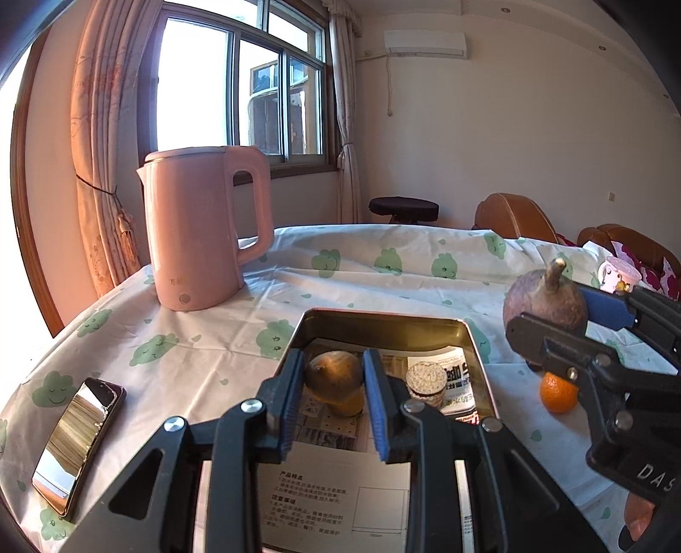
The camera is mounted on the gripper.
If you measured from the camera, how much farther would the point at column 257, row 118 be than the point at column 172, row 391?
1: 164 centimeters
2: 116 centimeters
2
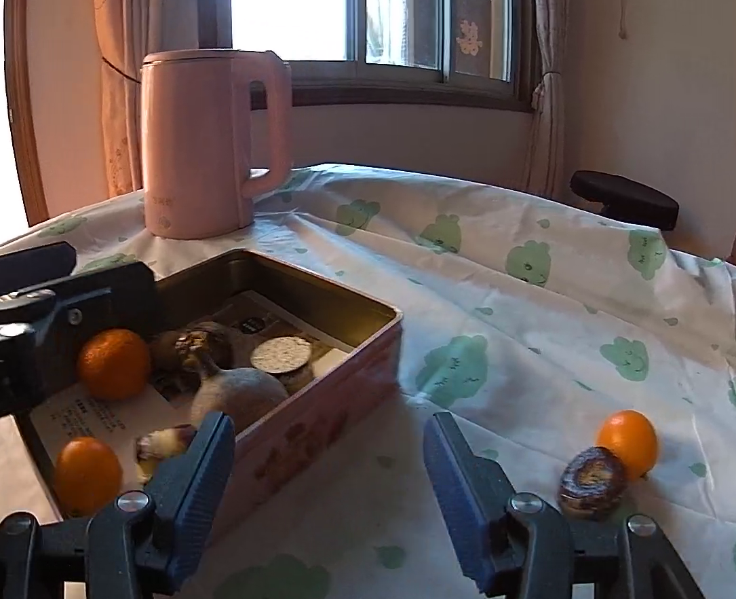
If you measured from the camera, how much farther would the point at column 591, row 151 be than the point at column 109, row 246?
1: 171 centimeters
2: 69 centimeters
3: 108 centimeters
1
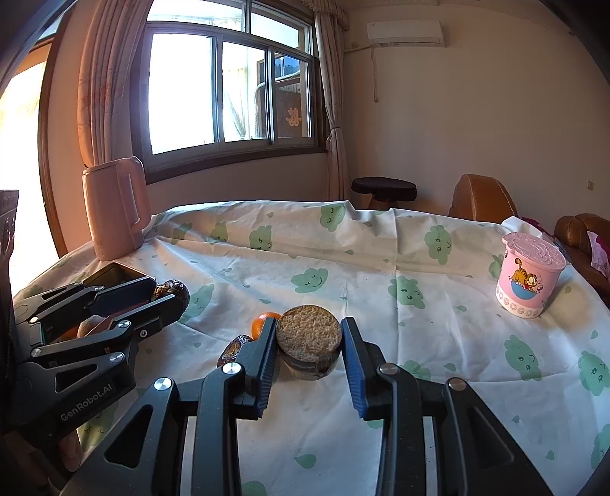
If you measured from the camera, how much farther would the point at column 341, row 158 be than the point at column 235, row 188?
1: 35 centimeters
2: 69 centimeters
2
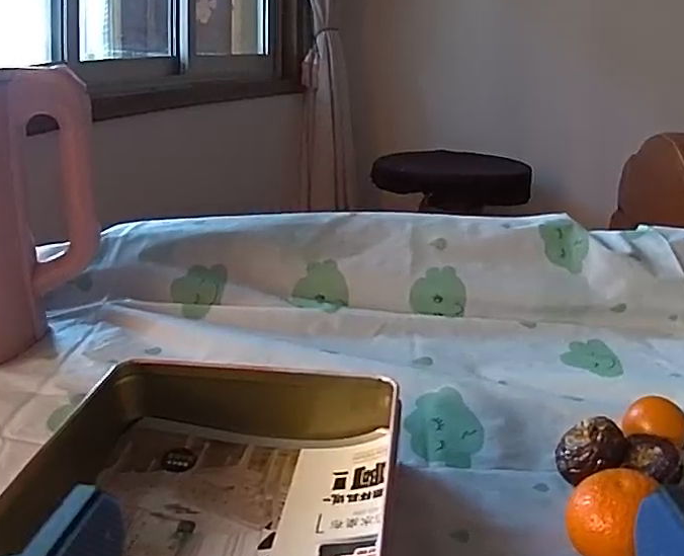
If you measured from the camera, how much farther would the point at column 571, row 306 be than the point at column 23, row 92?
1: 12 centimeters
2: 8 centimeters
2
